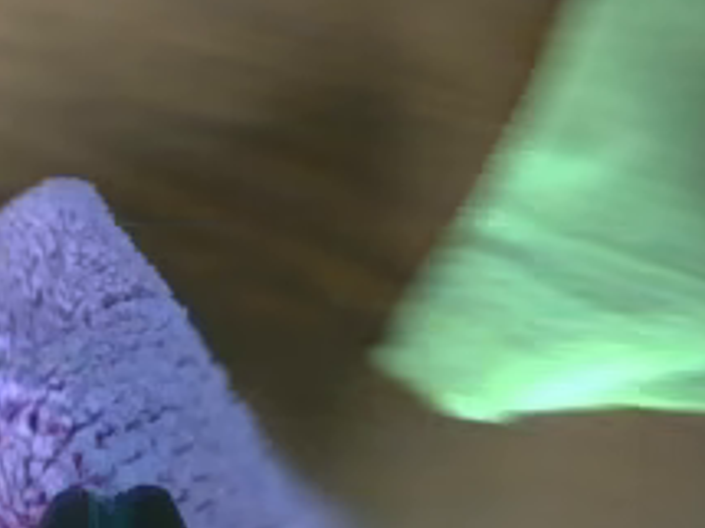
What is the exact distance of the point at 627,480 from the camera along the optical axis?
37.0cm

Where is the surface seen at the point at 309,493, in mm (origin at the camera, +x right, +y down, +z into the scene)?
(-15, 72, 346)

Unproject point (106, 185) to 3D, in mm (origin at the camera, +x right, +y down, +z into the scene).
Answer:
(-80, -25, 338)

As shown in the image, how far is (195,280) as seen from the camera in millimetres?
342

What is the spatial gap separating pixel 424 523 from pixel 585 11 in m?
0.17

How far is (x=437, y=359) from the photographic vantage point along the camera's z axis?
1.140 ft

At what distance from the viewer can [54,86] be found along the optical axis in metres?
0.34

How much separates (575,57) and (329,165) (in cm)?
8.5

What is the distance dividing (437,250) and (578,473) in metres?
0.08

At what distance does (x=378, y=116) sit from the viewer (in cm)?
36.2

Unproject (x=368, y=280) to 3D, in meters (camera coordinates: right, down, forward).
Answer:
(0.004, 0.005, 0.356)

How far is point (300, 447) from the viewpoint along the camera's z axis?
1.137 ft

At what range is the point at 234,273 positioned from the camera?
346 mm

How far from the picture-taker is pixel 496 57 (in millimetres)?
373

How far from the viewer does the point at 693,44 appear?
0.35 m
